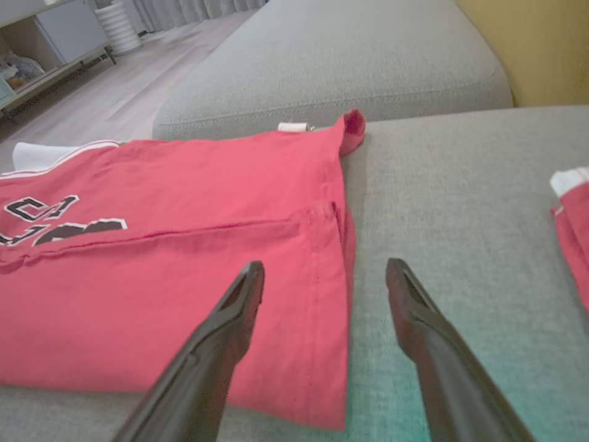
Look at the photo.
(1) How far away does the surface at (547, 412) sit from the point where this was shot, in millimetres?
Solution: 86 mm
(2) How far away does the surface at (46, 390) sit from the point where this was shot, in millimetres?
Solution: 136 mm
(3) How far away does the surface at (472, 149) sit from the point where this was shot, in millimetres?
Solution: 204 mm
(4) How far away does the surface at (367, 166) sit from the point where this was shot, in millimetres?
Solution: 214 mm
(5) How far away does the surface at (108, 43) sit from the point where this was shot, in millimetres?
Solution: 2554 mm
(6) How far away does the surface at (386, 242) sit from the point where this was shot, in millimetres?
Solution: 154 mm
